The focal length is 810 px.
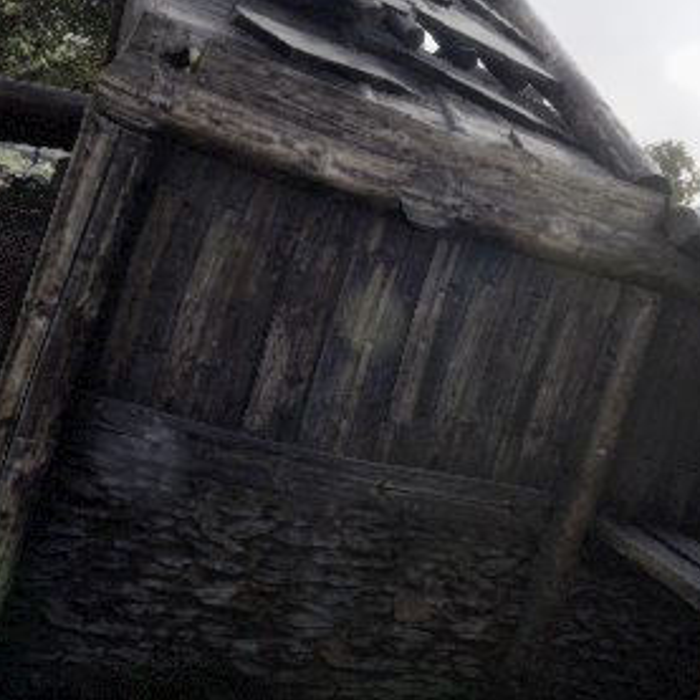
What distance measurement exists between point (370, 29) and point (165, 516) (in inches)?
190

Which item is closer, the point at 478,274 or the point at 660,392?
the point at 478,274

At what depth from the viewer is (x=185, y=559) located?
21.4 feet

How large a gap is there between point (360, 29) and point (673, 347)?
416 centimetres

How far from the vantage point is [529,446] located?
761 cm

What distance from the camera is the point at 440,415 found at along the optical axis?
7.23m

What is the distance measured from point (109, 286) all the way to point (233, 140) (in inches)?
58.0

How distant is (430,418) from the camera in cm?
719

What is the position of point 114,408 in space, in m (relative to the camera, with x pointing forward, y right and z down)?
(6.16, -1.85, 0.45)

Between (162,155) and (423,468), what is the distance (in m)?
3.45

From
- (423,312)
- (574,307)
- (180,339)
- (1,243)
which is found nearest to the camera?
(180,339)

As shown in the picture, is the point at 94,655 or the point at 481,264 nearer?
the point at 94,655

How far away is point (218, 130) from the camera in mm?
6146

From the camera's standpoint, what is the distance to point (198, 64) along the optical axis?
621cm

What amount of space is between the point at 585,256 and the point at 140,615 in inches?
193

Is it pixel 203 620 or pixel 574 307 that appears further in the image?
pixel 574 307

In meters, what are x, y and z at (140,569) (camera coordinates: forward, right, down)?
(6.41, -1.73, 1.80)

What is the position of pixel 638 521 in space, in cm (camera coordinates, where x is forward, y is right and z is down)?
(791, 269, 164)

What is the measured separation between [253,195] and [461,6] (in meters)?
4.84

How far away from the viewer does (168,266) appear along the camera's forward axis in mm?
6252

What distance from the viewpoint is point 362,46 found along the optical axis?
24.6 ft

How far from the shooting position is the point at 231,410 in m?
6.52

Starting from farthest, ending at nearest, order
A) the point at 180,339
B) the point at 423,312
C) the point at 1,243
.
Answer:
the point at 1,243 > the point at 423,312 > the point at 180,339
